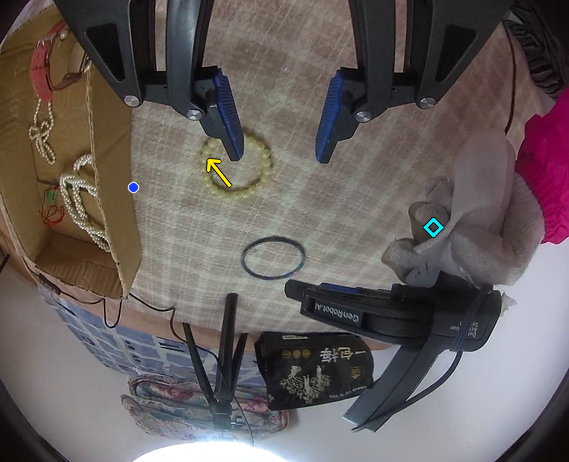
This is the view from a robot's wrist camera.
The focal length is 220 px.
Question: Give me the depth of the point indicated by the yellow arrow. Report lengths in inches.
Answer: 6.5 inches.

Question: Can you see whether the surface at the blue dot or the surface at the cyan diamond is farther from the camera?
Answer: The surface at the blue dot.

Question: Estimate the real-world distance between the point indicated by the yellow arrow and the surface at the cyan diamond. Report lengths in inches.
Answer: 6.7 inches.

